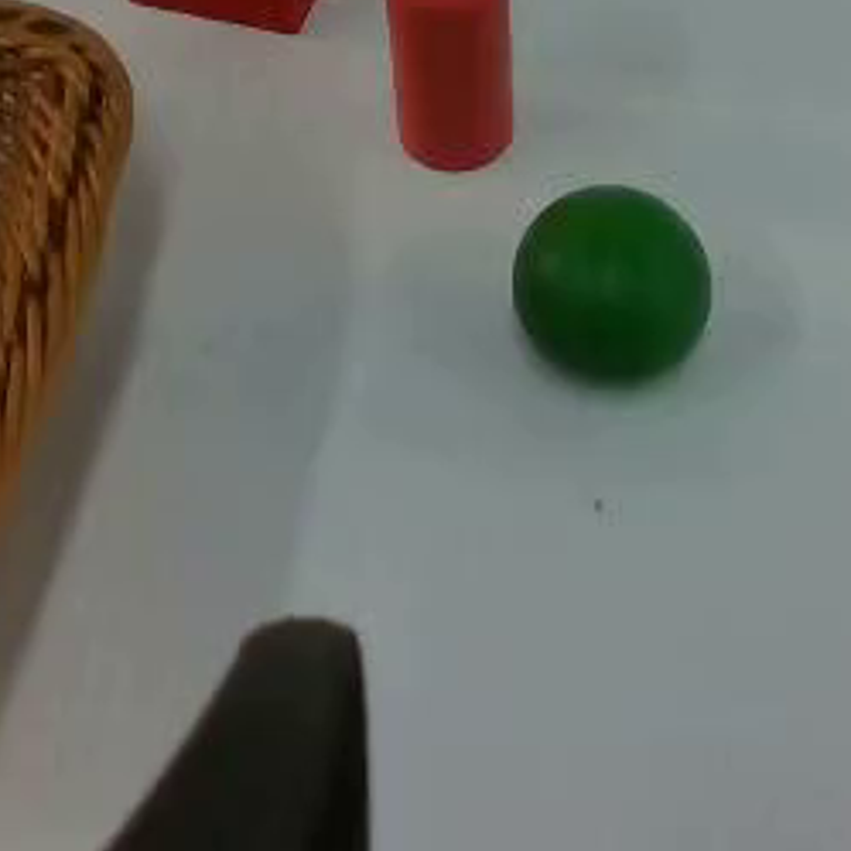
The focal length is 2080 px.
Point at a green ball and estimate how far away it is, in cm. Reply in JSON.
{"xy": [606, 271], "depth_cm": 44.4}
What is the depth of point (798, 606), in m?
0.429
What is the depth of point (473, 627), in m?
0.429
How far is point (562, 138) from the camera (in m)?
0.514
